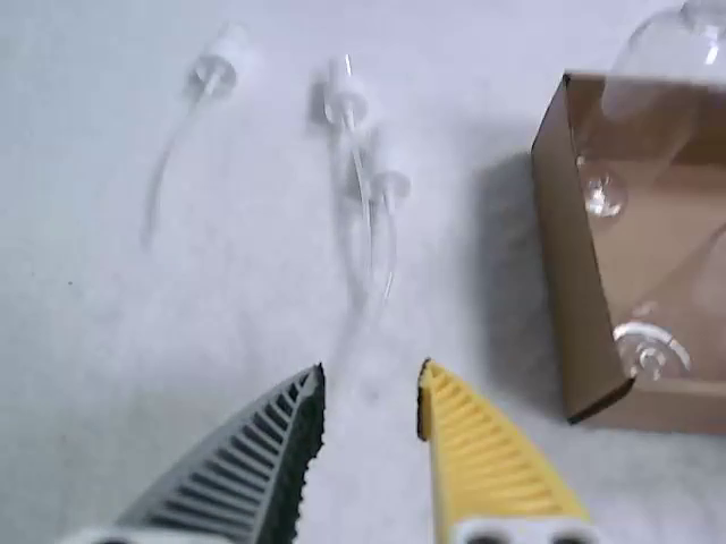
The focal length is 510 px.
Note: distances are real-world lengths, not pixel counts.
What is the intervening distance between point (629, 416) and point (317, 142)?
0.18 metres

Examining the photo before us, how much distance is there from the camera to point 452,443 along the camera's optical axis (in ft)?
0.33

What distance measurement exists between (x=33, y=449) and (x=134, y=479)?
39mm

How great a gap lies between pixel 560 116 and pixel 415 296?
100 millimetres

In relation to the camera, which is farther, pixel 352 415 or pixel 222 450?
pixel 352 415

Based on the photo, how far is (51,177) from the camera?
0.24 meters

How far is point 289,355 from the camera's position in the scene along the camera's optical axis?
21.0 centimetres

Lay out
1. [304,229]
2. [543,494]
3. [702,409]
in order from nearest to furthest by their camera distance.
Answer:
[543,494] < [702,409] < [304,229]

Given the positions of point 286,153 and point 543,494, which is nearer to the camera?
point 543,494

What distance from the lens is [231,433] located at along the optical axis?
0.328ft

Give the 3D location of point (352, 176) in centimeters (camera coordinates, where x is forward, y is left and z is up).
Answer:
(25.1, 0.1, 4.5)

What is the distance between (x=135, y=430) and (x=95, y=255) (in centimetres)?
7.8

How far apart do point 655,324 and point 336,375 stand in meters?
0.14

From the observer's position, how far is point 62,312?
0.21 meters

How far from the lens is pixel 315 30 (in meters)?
0.30

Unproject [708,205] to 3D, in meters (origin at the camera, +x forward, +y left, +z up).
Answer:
(0.255, -0.175, 0.031)

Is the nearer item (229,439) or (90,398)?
(229,439)

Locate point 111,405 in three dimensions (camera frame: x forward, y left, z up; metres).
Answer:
(0.197, 0.092, -0.052)

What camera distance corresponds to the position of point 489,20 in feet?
1.01

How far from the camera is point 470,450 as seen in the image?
0.323ft

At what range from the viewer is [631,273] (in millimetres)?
236

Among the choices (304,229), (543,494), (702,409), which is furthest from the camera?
(304,229)

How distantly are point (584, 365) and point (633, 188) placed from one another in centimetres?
11.5
